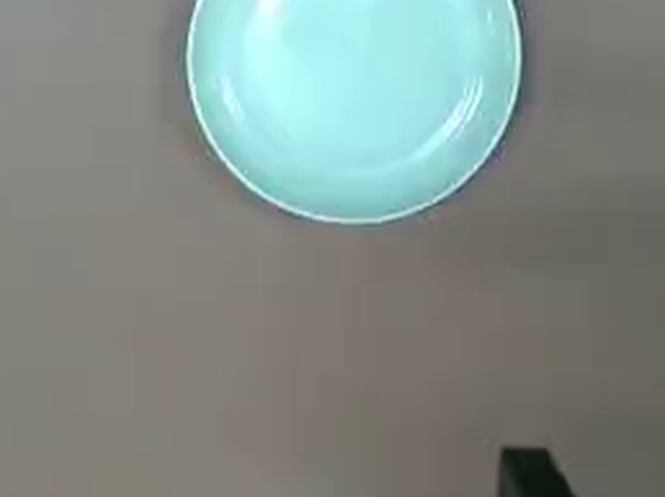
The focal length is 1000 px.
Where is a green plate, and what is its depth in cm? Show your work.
Position in the image: (351, 32)
Edge pixels: (186, 57), (519, 57)
Size in pixels = 519 - 186 = 333 px
True size ≈ 19.9 cm
Distance from the camera = focal length × true size / size in pixels = 1000 × 19.9 / 333 = 59.8 cm
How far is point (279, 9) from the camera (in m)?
0.609
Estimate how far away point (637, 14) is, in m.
0.607
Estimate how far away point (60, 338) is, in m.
0.659
